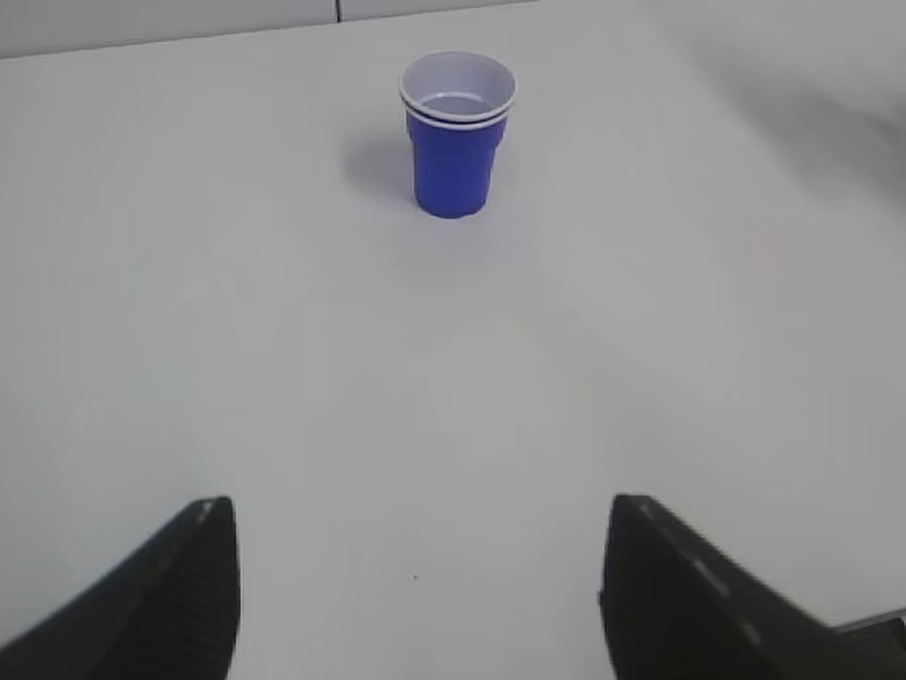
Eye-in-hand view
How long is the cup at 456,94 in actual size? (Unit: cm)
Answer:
10.5 cm
